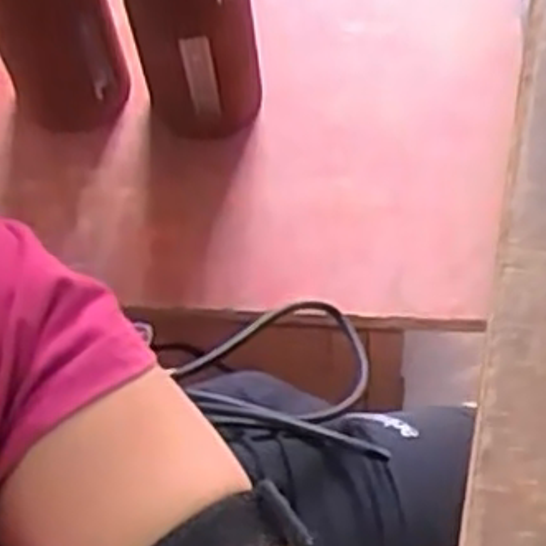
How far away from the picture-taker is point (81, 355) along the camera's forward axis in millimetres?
310

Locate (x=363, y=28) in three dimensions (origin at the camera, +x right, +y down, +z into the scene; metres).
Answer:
(0.070, -0.184, 0.821)

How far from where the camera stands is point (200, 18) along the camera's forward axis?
0.675 m

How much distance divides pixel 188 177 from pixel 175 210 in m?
0.026

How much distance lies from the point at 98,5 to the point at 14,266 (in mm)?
425

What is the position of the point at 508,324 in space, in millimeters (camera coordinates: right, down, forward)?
(99, 21, 430)

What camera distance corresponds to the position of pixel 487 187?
2.435ft

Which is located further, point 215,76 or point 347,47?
point 347,47

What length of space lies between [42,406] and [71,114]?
488mm

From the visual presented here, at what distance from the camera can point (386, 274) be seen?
720 mm

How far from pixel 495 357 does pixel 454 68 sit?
410 mm

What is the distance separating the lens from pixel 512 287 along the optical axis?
439 mm

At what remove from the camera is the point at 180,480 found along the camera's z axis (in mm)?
304

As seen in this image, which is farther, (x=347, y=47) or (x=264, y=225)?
(x=347, y=47)

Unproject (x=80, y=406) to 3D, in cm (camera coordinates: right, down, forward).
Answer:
(-5.5, 3.9, 30.4)

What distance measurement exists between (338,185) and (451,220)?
8.3 centimetres

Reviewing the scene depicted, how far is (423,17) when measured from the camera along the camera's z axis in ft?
2.697

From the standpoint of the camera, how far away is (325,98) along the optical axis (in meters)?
0.788

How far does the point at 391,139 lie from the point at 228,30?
0.475 feet

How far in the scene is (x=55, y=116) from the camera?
0.766 meters
